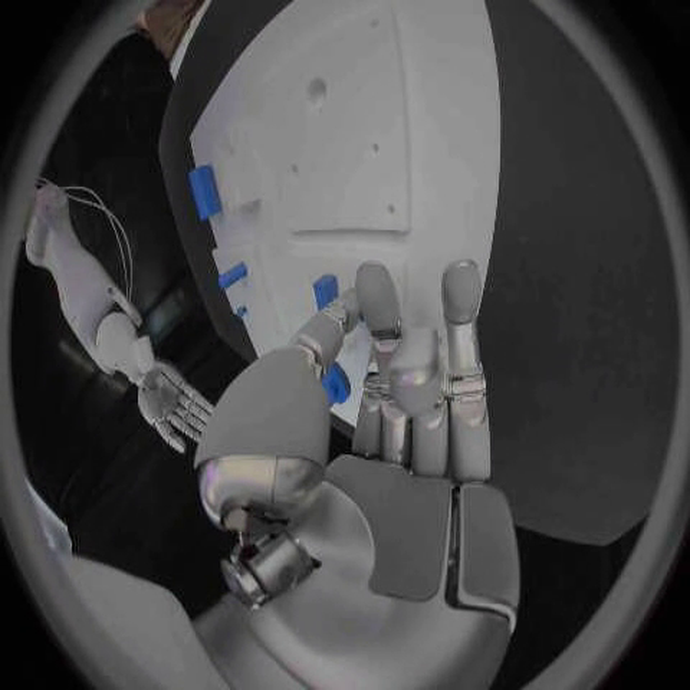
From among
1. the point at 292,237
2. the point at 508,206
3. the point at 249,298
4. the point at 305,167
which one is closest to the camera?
the point at 508,206

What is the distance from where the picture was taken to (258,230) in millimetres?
191

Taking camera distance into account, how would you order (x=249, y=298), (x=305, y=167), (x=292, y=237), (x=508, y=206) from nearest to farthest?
(x=508, y=206) < (x=305, y=167) < (x=292, y=237) < (x=249, y=298)

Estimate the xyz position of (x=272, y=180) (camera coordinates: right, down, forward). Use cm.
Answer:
(-6.9, -11.9, 14.5)

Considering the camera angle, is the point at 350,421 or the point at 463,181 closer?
the point at 463,181

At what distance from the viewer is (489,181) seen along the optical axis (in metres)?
0.077

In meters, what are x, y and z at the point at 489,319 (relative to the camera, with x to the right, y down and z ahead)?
(0.101, -0.015, 0.120)

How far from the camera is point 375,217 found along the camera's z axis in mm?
118

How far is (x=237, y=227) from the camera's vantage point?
0.212 metres

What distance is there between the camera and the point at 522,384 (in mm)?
120

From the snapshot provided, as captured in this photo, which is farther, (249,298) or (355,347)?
(249,298)

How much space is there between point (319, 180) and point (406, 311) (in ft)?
0.333

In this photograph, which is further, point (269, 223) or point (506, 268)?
point (269, 223)

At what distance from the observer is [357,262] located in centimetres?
14.5

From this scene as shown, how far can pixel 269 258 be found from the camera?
20.3 cm

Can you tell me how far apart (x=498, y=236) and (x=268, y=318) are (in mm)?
272

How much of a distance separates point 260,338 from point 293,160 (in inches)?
9.49

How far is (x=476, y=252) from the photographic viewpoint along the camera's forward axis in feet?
0.323

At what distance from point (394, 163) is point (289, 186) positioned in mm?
91

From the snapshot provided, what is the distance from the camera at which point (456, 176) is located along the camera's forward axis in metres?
0.085

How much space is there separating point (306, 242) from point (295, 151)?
6.3 cm

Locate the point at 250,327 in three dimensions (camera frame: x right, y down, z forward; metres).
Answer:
(-0.171, -0.026, 0.316)

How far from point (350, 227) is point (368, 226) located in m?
0.015
